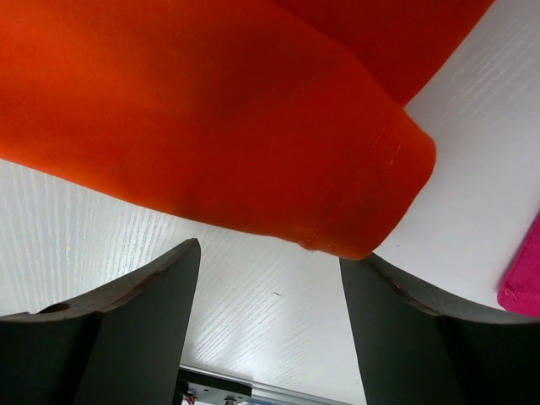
**Question:** How far is the magenta cloth at column 518, row 297 from me, looking through this camera? A rough figure will do. Reply in plain English.
**Answer:** Roughly 17 centimeters.

**Question:** how far do the fingers have to go forward to get to the orange cloth at column 225, row 113
A rough figure will do. Reply in plain English.
**Answer:** About 1 centimeter along the axis.

**Question:** left or right of the gripper, the orange cloth at column 225, row 113? Reply in plain English.
**Answer:** Left, I think.

